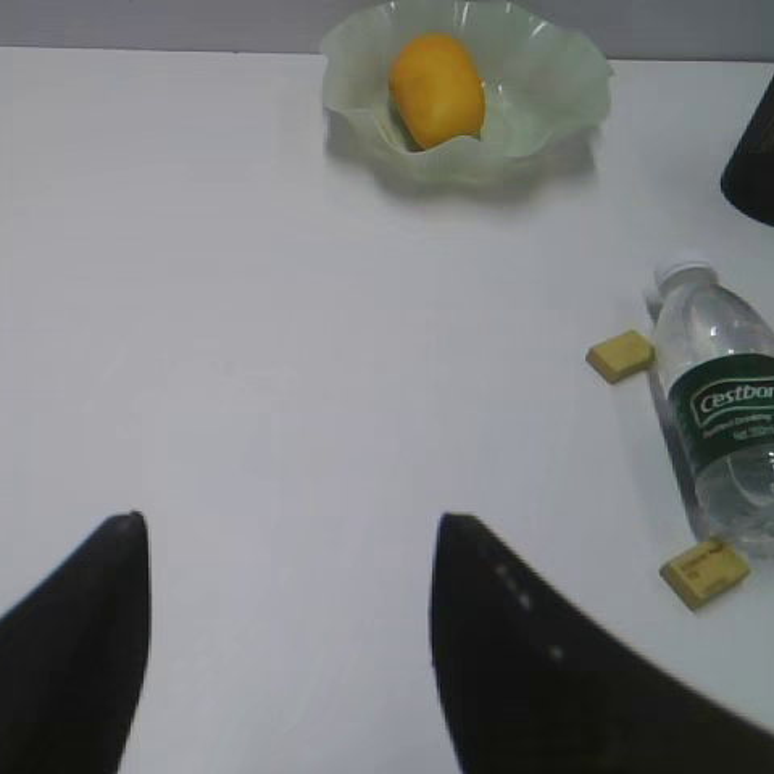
Input: open gripper how much for the yellow mango at (434, 76), in millimeters? Reply in plain English.
Output: Looks like 61 mm.
Input: Which of the bottle at (716, 350) or the yellow mango at (434, 76) is the shorter distance from the camera? Reply in plain English.
Output: The bottle is the nearer one.
Input: Based on this photo, what's the distance between the bottle at (716, 350) and the yellow mango at (434, 76), in millimeters? Reply in plain English.
Output: About 277 mm apart.
